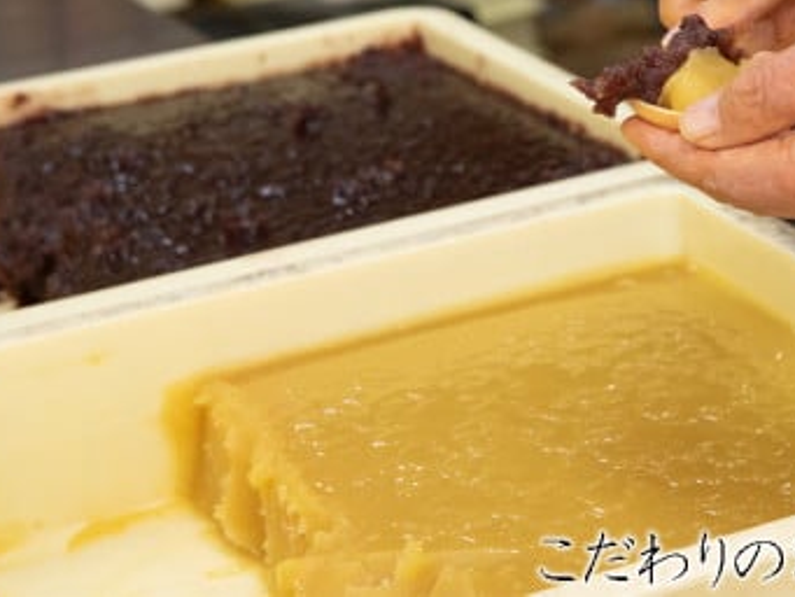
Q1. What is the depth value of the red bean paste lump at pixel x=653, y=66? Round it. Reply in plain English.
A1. The camera is 106 cm from the red bean paste lump at pixel x=653, y=66.

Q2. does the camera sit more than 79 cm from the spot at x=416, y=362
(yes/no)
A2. Yes.

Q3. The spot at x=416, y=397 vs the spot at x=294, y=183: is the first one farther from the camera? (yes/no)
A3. No.

